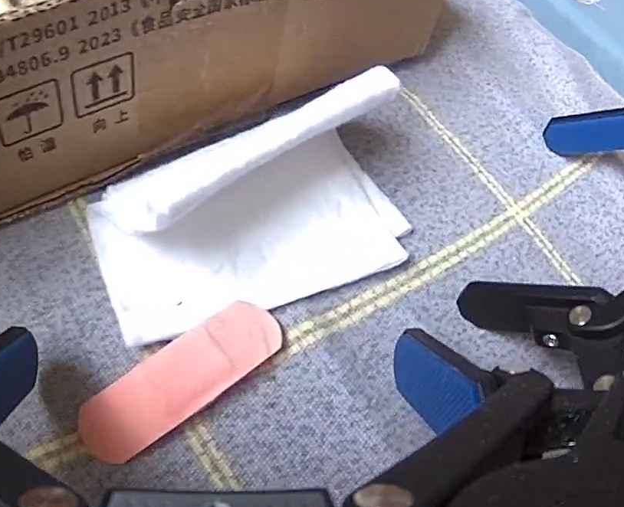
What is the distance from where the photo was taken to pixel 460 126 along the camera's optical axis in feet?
0.819

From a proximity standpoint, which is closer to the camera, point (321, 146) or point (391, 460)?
point (391, 460)

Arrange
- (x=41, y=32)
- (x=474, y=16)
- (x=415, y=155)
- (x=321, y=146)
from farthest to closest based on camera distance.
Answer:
(x=474, y=16)
(x=415, y=155)
(x=321, y=146)
(x=41, y=32)

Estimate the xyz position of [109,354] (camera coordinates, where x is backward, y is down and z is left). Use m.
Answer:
(-0.158, 0.030, 0.058)

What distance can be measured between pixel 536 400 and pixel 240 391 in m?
0.095

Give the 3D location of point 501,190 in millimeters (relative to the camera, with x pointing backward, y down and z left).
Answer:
(-233, -25, -81)

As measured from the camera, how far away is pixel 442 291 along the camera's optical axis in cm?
19.7

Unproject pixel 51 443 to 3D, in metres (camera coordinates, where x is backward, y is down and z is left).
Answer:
(-0.139, 0.054, 0.069)

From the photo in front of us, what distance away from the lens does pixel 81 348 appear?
0.515 feet

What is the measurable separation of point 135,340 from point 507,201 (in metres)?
0.158

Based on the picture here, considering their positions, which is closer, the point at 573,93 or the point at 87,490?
the point at 87,490

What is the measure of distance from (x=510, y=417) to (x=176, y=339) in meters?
0.105

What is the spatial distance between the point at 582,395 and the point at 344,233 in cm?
11.0

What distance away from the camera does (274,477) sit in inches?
5.93

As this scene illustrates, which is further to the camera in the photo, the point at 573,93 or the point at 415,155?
the point at 573,93

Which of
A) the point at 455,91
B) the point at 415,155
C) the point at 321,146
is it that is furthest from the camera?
the point at 455,91

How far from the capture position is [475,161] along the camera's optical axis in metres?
0.239

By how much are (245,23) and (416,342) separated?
0.112m

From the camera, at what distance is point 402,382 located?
0.138m

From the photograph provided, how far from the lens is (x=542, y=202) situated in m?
0.234

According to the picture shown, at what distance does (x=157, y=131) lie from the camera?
7.29 inches

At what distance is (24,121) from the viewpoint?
14.3 centimetres
